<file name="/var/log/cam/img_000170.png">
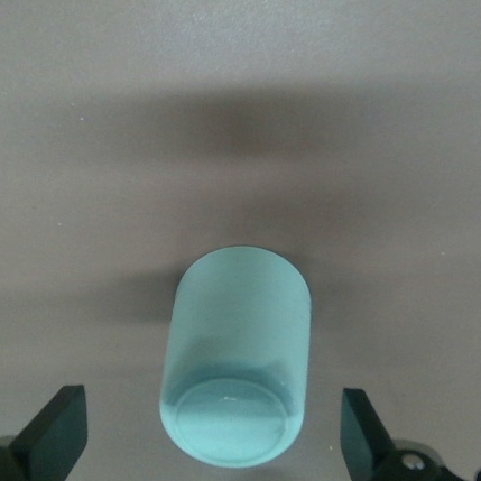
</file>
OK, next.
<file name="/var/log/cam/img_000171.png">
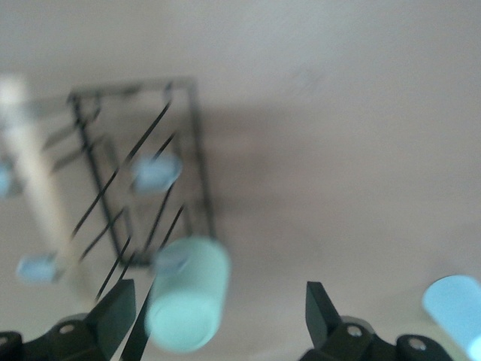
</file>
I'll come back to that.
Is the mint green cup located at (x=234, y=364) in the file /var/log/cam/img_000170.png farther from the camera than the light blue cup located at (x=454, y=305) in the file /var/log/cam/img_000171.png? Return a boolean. false
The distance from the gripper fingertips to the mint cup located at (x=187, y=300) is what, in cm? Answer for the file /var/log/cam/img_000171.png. 7.3
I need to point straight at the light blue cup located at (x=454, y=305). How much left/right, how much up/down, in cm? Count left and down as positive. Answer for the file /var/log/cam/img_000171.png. (-28.1, 12.0)
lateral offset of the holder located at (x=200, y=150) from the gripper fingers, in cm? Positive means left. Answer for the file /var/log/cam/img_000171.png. 3.5
